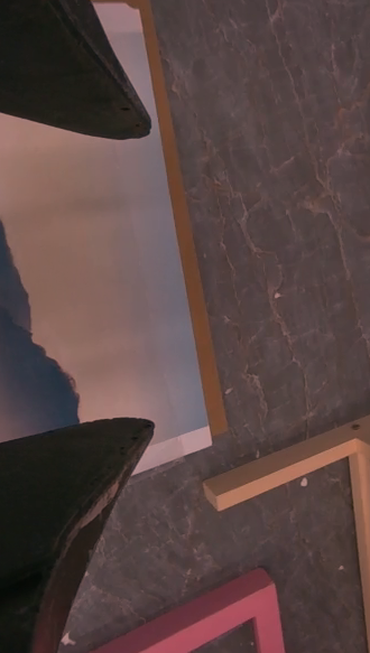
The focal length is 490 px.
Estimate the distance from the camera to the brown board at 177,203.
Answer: Its depth is about 12.5 inches.
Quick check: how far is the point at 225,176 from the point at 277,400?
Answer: Somewhere around 6.8 inches.
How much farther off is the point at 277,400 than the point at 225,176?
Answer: Around 2.0 inches deeper.
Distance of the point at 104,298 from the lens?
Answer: Its depth is about 12.2 inches.
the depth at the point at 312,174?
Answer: Its depth is about 13.9 inches.
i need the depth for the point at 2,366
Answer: About 11.6 inches.
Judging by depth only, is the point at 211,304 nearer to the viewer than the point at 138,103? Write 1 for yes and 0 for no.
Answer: 0
